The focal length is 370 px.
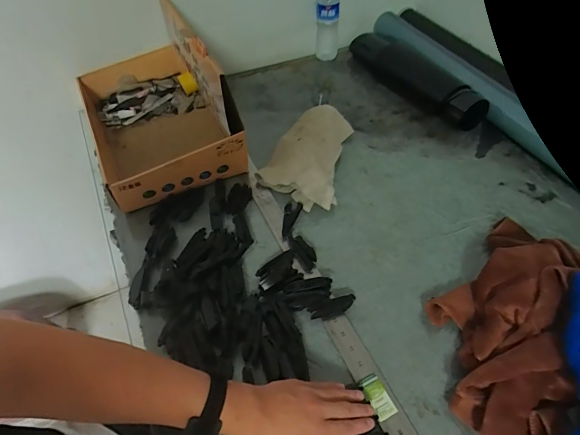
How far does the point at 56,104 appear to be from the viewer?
100.3 cm

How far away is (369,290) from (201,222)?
0.340 meters

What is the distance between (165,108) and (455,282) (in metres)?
0.811

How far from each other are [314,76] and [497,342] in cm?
92.0

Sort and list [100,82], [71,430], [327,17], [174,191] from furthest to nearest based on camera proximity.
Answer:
1. [327,17]
2. [100,82]
3. [174,191]
4. [71,430]

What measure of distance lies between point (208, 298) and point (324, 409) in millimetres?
264

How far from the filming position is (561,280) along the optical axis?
1.797 feet

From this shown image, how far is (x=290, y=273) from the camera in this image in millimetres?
640

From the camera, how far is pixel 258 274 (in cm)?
65.3

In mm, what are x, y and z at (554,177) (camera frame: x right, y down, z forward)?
(620, -93, 862)

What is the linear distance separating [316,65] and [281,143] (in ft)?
1.572

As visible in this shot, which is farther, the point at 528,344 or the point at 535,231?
the point at 535,231

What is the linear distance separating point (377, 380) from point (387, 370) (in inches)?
1.00

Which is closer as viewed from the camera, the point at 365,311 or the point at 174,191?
the point at 365,311

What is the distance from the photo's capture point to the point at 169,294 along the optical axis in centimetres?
58.6

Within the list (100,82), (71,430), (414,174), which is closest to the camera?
(71,430)

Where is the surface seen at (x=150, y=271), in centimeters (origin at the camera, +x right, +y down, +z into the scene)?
(-24.6, 9.5, 64.7)

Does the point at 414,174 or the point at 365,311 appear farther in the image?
the point at 414,174

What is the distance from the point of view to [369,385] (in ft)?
1.792

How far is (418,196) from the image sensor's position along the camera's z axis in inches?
31.71

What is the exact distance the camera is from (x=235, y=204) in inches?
29.56

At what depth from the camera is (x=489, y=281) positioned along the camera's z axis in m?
0.595

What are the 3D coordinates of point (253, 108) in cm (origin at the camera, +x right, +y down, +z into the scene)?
(-10.1, -29.8, 100.9)
